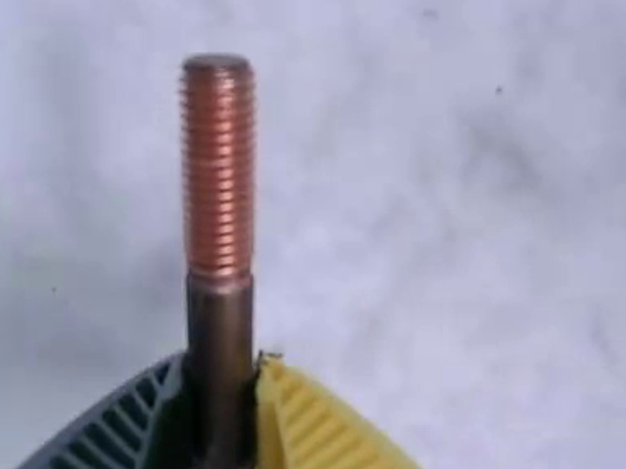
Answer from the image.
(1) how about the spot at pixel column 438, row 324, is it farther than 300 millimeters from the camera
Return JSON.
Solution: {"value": false}
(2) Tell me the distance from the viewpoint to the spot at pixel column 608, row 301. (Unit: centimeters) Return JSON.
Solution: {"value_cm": 15.5}
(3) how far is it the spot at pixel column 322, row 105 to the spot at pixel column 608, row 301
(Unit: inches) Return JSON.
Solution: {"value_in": 2.8}
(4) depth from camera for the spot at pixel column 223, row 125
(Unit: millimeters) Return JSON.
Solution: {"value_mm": 100}
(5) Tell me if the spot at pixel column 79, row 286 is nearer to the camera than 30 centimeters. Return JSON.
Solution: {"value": true}
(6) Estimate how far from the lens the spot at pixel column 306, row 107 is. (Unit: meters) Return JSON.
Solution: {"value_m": 0.136}
